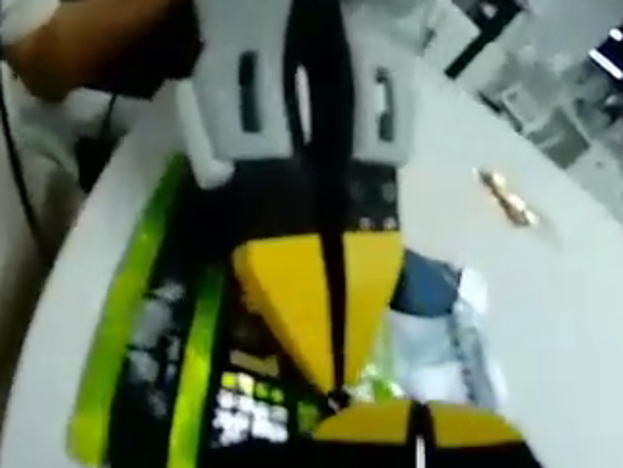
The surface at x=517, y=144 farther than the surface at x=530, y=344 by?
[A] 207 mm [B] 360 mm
B
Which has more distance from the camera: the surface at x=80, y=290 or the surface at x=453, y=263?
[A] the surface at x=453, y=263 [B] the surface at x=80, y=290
A
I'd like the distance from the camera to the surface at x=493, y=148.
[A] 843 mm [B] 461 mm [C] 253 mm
B
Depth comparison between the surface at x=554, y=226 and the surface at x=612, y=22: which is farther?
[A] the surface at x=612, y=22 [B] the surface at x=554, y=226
A
